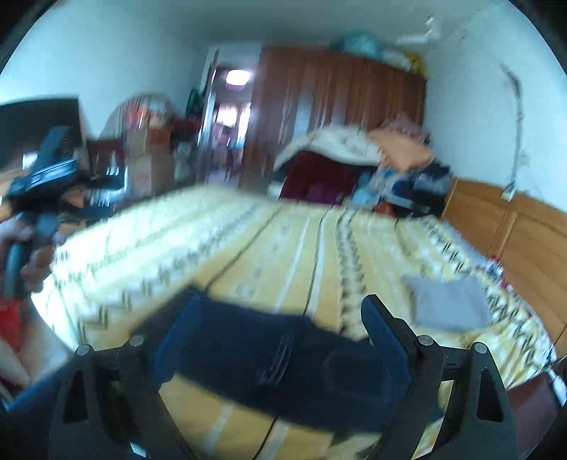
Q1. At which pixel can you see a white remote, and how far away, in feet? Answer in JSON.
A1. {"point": null, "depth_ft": null}

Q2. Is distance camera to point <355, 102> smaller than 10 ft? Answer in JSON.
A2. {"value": true}

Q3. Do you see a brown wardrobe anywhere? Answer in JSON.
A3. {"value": true}

